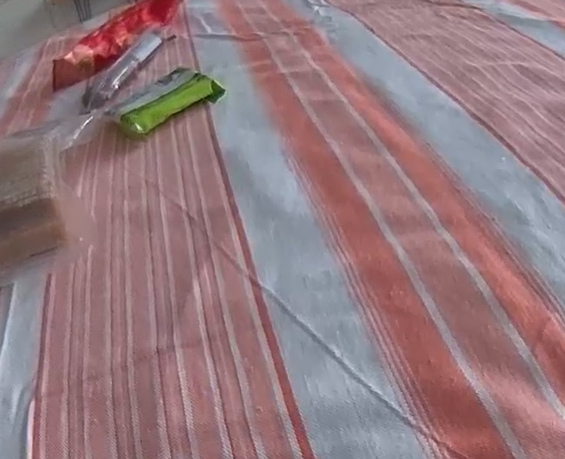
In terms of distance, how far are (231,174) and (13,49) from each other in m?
2.874

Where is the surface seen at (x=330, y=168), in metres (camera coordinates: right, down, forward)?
(0.019, -0.024, 0.212)

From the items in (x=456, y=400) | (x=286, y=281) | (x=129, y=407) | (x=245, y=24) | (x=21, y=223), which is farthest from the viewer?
(x=245, y=24)

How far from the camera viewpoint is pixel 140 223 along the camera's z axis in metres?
0.214

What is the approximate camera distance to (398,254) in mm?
167

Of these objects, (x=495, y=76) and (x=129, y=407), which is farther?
(x=495, y=76)

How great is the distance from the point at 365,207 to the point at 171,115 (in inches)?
5.66

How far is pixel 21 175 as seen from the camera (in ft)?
0.742

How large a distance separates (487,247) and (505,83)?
12.3 centimetres

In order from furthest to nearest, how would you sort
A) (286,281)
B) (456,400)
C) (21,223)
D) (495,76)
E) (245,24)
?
(245,24) → (495,76) → (21,223) → (286,281) → (456,400)

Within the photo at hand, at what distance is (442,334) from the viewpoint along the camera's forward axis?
141 millimetres

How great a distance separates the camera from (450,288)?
152 mm

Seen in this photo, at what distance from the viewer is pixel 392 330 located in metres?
0.146

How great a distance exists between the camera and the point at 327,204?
0.638ft

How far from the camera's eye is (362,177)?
20.3 centimetres

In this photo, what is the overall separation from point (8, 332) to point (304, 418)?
0.417 ft

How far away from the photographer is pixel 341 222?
7.31 inches

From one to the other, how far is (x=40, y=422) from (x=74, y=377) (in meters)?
0.019

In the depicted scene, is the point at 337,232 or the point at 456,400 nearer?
the point at 456,400

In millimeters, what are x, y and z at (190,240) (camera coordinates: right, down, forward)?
(-35, 3, 198)

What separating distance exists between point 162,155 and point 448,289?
0.516 feet

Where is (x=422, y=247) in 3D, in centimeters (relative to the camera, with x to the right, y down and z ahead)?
(4.5, 0.5, 16.8)

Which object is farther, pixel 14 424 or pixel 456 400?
pixel 14 424
